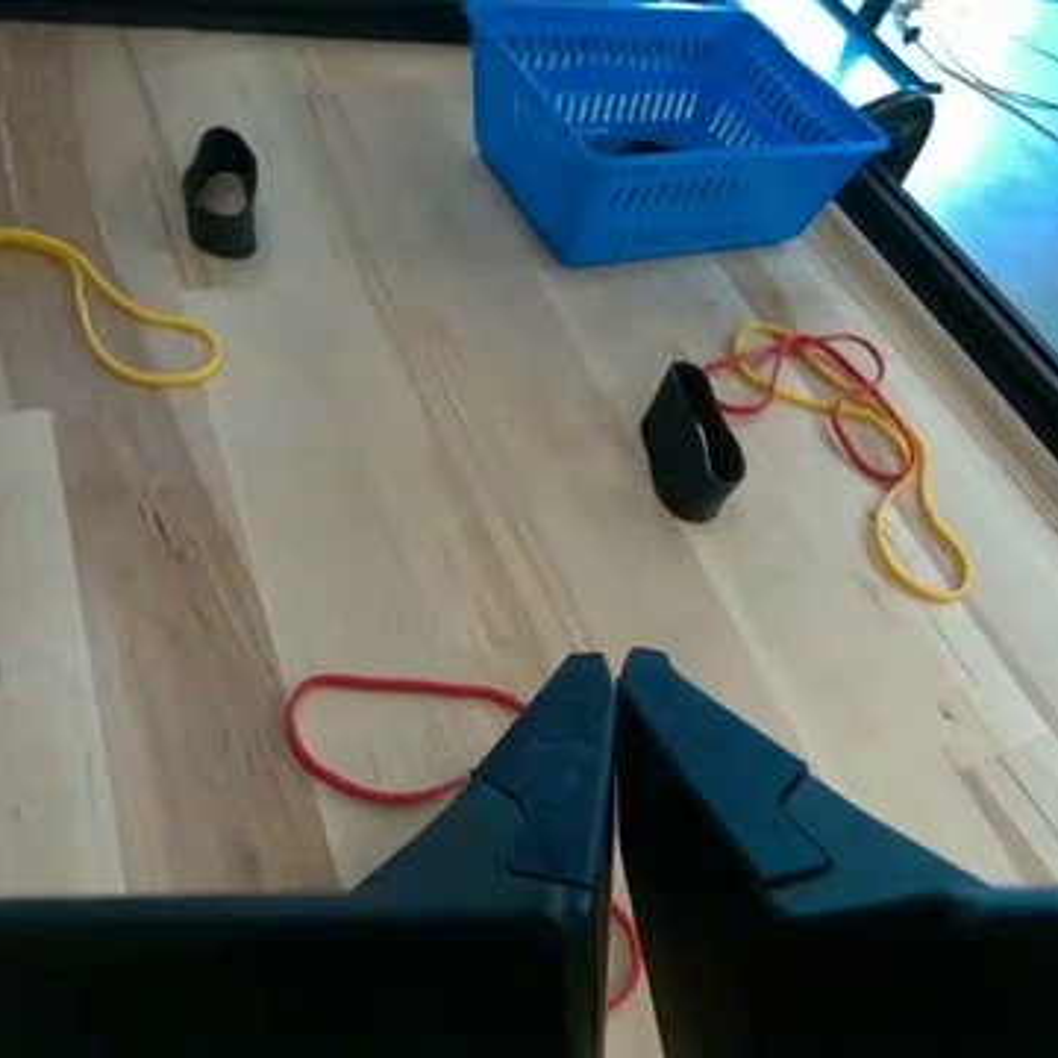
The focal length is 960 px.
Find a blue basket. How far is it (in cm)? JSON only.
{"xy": [677, 119], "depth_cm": 46.3}
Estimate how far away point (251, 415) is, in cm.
29.4
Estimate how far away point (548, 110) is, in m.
0.350
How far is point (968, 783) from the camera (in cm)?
27.8
